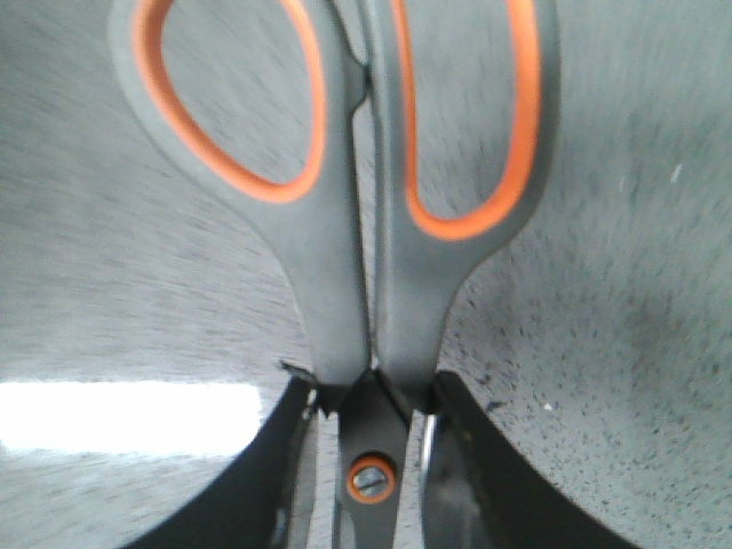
Input: Is distance camera to the spot at (667, 29) smaller than 0.6 m?
Output: Yes
Input: In this image, which is closer: the spot at (443, 426) or the spot at (628, 293)?
Output: The spot at (443, 426) is nearer the lens.
Input: Need to know if the spot at (363, 96) is further from the camera than the spot at (527, 245).
Output: No
Input: So is the spot at (159, 178) further from the camera than 0.4 m, would you say?
Output: No
